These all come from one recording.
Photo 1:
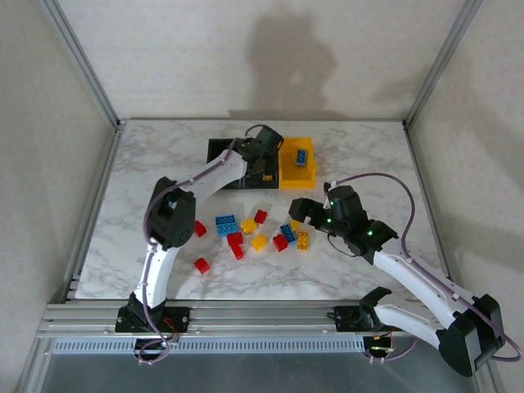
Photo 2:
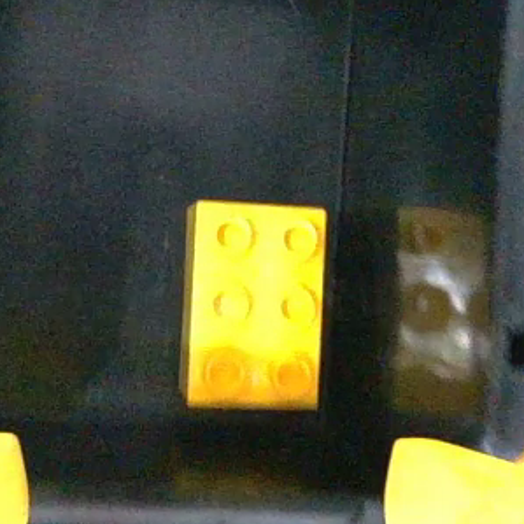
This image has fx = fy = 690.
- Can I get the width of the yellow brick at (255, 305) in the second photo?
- For the yellow brick at (255, 305) in the second photo, the width is 3.3 cm.
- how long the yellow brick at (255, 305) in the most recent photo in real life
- The longest measurement of the yellow brick at (255, 305) in the most recent photo is around 4.8 cm.
